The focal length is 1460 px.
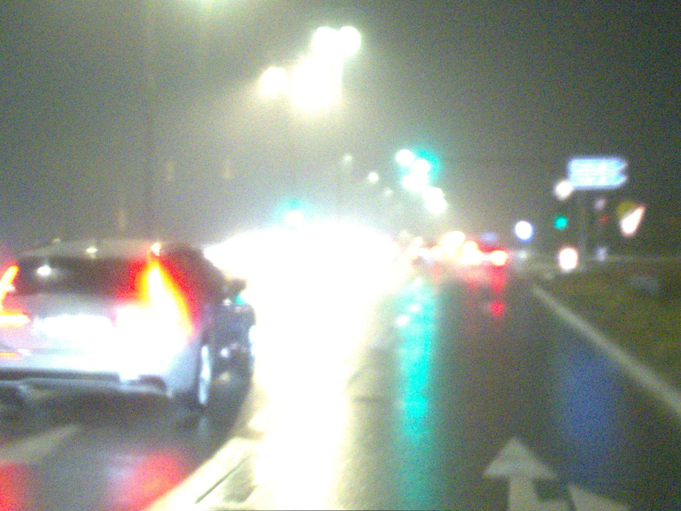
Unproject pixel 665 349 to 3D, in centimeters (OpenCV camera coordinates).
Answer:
(410, 118, 1843)

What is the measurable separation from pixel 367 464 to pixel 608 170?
196 feet

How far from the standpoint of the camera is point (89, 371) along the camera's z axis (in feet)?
35.9

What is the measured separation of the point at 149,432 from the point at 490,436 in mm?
2739

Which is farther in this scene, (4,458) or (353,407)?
(353,407)

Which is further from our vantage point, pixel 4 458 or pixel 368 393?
pixel 368 393

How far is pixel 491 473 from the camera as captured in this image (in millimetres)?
9803

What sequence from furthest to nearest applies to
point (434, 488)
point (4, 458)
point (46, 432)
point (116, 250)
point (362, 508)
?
point (116, 250), point (46, 432), point (4, 458), point (434, 488), point (362, 508)

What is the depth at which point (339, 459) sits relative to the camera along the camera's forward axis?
33.6ft

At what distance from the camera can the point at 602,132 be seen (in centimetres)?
6818

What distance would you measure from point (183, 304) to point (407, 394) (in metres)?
4.04

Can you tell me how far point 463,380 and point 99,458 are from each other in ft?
23.2

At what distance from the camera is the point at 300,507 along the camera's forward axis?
838 cm

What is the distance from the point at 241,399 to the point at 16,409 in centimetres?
233

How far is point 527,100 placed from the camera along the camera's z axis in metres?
68.6

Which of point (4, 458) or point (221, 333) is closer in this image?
point (4, 458)

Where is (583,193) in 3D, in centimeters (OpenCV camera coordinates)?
(1168, -296, 7027)

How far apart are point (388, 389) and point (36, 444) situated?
5.18 metres

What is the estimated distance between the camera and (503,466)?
1025cm

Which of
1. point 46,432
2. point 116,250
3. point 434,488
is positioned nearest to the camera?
point 434,488

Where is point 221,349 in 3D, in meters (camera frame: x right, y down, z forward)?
(-1.06, 0.83, 12.99)

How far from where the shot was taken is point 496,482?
31.4ft

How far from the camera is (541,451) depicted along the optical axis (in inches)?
432
